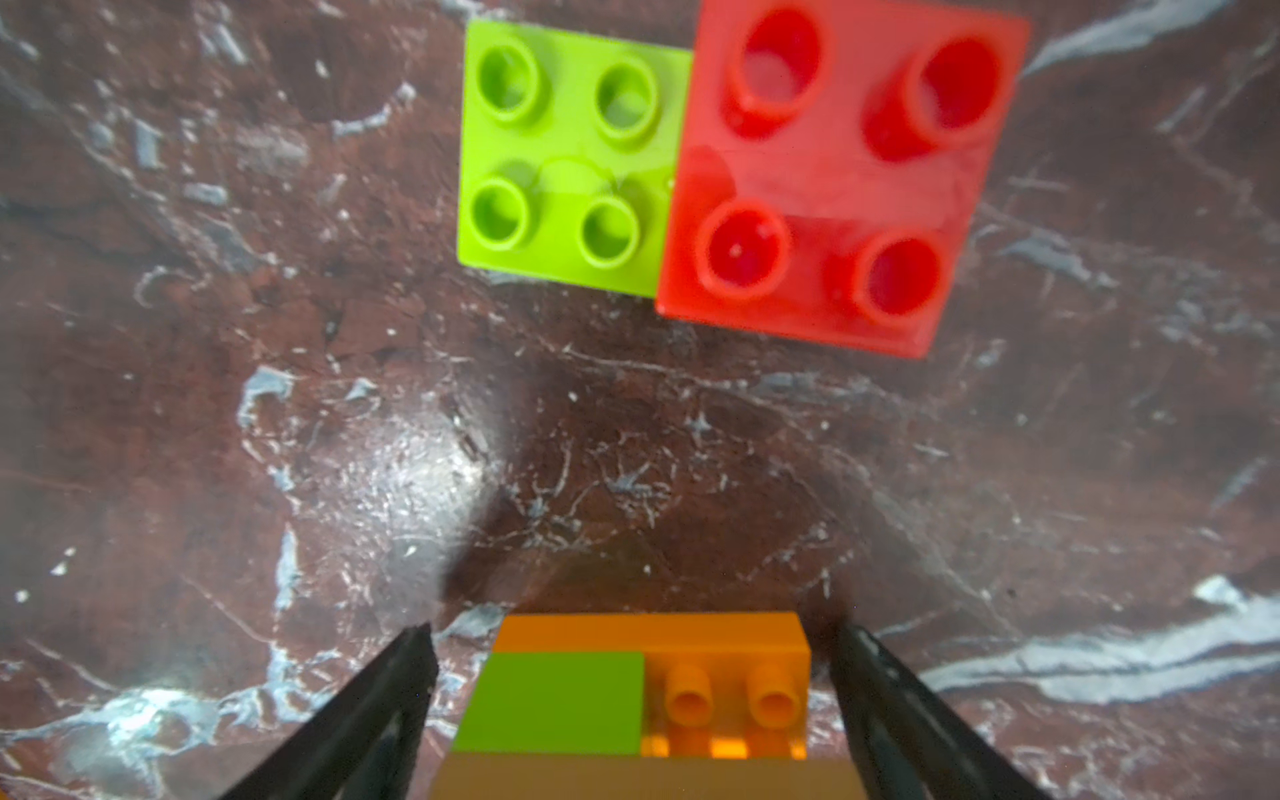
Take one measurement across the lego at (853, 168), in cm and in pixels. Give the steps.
Actual size ≈ 3.1 cm
Opposite edges: (682, 139), (980, 190)
Size in the image = √((980 − 682)² + (190 − 139)²) = 302 px
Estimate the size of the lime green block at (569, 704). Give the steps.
Actual size ≈ 3.0 cm
Opposite edges: (469, 704), (643, 704)
Size in the image = 643 − 469 = 174 px
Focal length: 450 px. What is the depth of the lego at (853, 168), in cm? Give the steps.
Depth = focal length × actual size / size in the image = 450 × 3.1 / 302 = 4.6 cm
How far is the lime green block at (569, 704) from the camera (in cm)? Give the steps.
Depth = focal length × actual size / size in the image = 450 × 3.0 / 174 = 7.8 cm
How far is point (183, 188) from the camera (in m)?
0.08
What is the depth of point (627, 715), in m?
0.07
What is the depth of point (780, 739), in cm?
8.8
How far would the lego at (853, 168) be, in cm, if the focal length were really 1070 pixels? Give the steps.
Depth = focal length × actual size / size in the image = 1070 × 3.1 / 302 = 11.0 cm
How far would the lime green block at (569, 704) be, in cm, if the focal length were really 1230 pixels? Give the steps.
Depth = focal length × actual size / size in the image = 1230 × 3.0 / 174 = 21.2 cm
